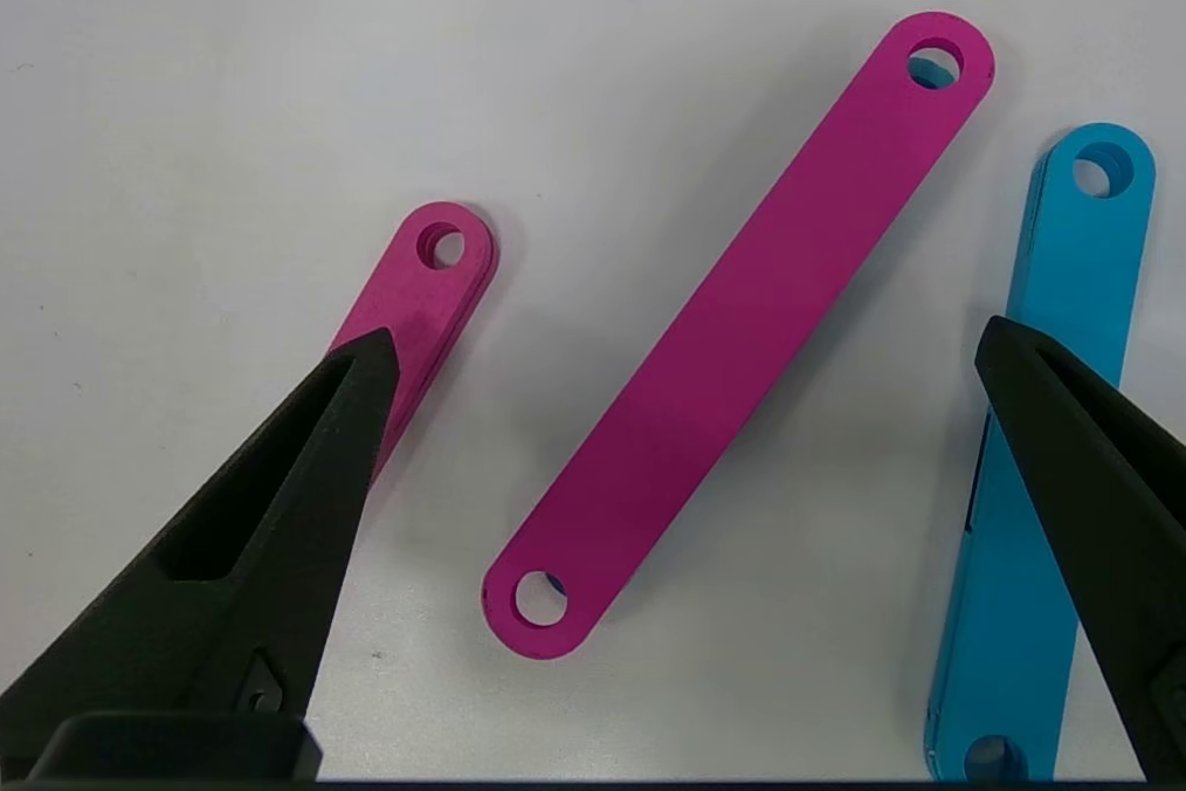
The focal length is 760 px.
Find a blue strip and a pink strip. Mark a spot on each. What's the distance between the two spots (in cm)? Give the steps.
Blue strip: at (1011, 613), depth ≈ 12.4 cm
Pink strip: at (683, 406), depth ≈ 12.8 cm
Difference across the image ≈ 6.3 cm
Depth difference = 12.8 - 12.4 = 0.4 cm
Distance = √(difference across the image² + depth difference²) = √(6.3² + 0.4²) = 6.3 cm
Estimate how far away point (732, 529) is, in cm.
13.7
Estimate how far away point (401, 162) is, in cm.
15.1
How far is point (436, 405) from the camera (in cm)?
14.5
